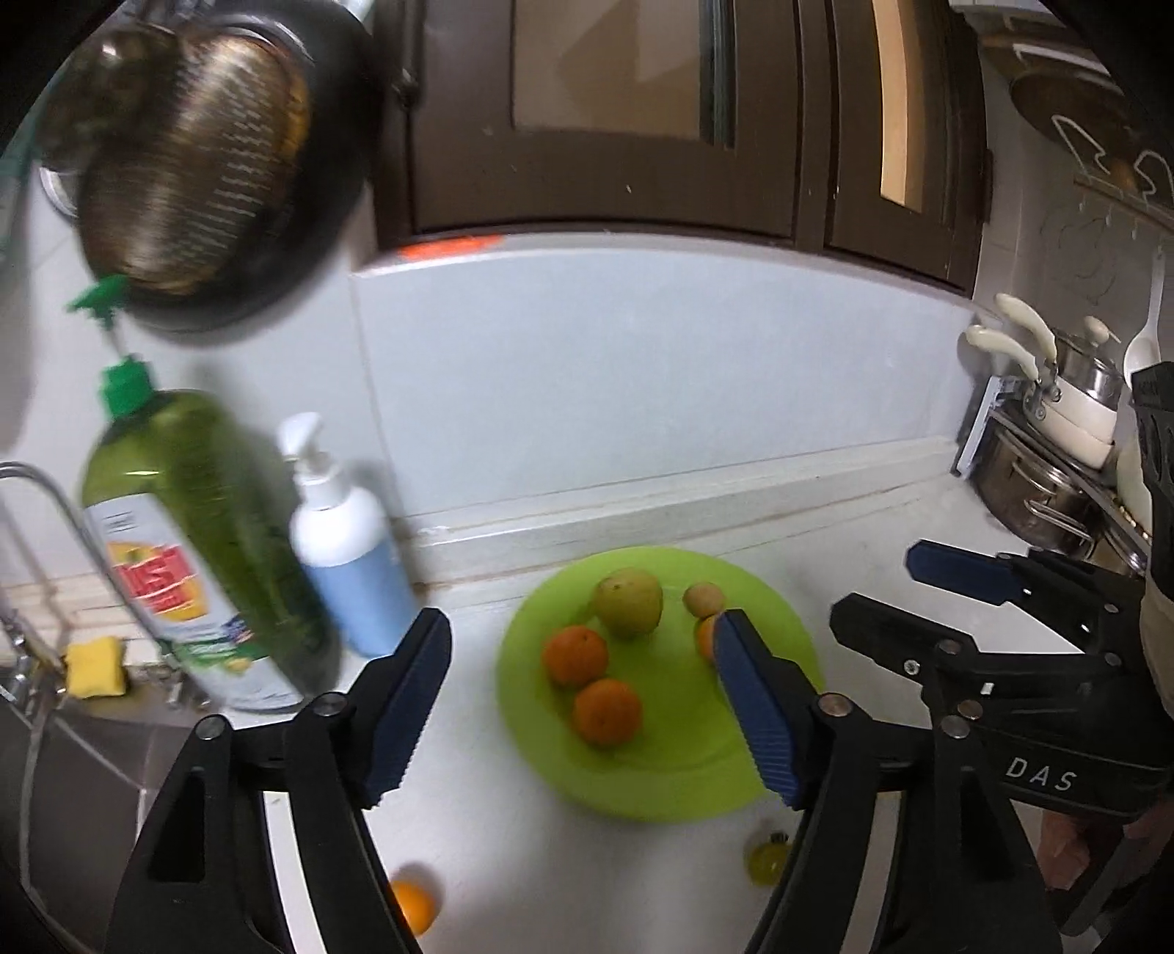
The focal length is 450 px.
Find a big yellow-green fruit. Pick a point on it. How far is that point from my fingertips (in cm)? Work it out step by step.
Where the fingertips would meet: pixel (580, 616), depth ≈ 13.1 cm
Big yellow-green fruit: pixel (629, 601), depth ≈ 29.4 cm
Forward = object depth - fingertip depth = 29.4 - 13.1 = 16.3 cm
Right of the fingertips ≈ 3.2 cm
Down from the fingertips ≈ 3.3 cm
Straight-line distance = sqrt(forward^2 + right^2 + down^2) = sqrt(16.3^2 + 3.2^2 + 3.3^2) = 16.9 cm
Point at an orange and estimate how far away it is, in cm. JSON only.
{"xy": [577, 650], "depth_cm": 27.0}
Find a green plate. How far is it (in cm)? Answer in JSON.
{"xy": [687, 766], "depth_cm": 23.3}
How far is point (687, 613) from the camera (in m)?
0.332
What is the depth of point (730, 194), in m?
0.311
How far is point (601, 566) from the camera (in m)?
0.356
